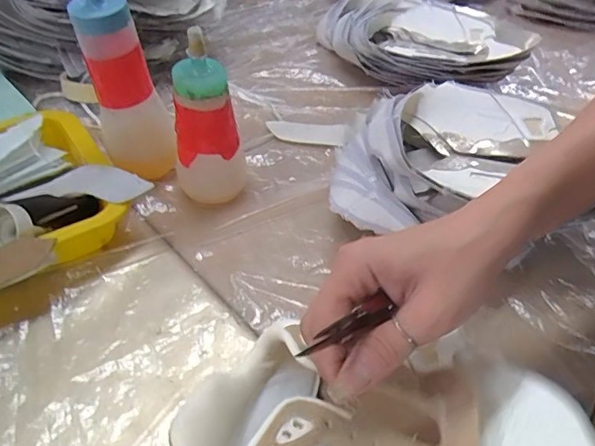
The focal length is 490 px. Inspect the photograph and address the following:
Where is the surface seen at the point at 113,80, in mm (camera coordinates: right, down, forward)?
(-154, -119, 415)

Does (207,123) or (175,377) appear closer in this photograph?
(175,377)

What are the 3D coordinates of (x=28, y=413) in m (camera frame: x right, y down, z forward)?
(-0.171, 0.122, 0.316)

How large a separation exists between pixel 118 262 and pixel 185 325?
84 mm

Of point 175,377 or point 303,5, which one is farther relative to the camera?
point 303,5

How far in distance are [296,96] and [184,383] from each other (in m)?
0.387

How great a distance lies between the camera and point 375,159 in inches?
16.97

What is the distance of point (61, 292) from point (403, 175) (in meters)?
0.286

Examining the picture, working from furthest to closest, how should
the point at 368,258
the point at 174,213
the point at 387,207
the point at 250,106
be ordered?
1. the point at 250,106
2. the point at 174,213
3. the point at 387,207
4. the point at 368,258

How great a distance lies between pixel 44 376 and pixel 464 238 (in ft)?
0.937

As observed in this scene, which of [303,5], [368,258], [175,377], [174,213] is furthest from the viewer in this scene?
[303,5]

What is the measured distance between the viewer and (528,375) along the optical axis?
0.286m

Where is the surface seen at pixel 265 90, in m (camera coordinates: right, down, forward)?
(-0.041, -0.166, 0.622)

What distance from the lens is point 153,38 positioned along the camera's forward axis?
0.648 metres

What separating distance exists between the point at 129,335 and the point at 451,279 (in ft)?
0.787

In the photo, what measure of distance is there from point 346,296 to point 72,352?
0.216 meters

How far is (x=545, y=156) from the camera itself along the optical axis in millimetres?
282

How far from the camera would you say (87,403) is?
325mm

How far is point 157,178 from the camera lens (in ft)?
1.657

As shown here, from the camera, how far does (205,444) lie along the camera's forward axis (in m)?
0.264

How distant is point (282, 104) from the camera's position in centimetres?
60.2

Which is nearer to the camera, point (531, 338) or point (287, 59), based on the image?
point (531, 338)

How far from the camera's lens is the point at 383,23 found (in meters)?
0.684
